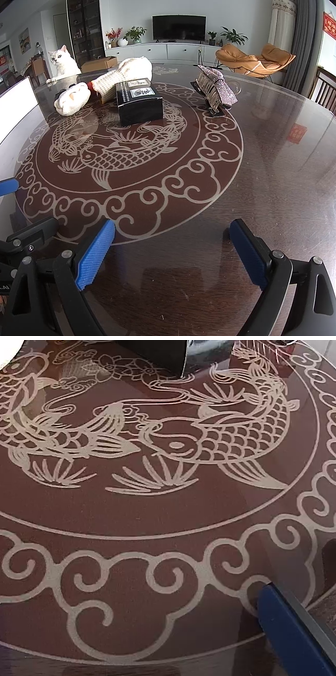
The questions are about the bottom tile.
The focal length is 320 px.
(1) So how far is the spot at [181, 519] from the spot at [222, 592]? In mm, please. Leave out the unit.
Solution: 35
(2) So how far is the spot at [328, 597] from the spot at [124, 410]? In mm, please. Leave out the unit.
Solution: 137
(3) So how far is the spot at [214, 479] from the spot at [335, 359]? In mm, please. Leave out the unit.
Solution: 207
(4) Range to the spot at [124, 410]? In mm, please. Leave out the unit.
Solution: 167
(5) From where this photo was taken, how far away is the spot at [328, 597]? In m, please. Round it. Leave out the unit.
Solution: 0.12
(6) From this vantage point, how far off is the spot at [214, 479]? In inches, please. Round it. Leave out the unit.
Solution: 6
